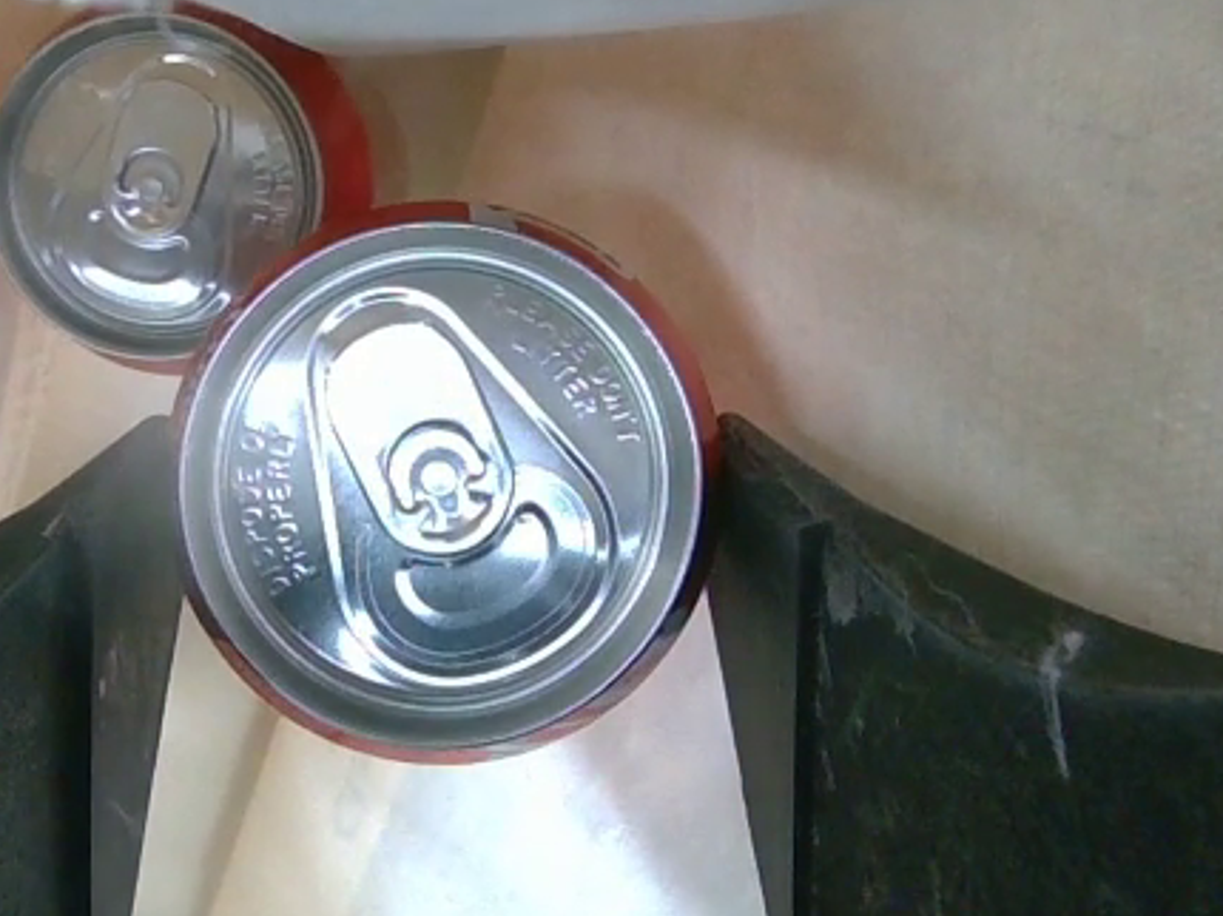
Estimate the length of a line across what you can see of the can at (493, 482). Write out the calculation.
Physical size ≈ 5.7 cm
Endpoints: (180, 482), (706, 482)
Apparent size = 706 - 180 = 526 px
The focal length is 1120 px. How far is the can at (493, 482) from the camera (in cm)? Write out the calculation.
Depth = focal length · physical size / apparent size = 1120 · 5.7 / 526 = 12.1 cm
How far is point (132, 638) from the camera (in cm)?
11.2
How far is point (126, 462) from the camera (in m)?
0.122
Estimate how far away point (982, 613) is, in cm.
8.1
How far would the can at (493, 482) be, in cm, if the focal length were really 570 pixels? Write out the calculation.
Depth = focal length · physical size / apparent size = 570 · 5.7 / 526 = 6.2 cm
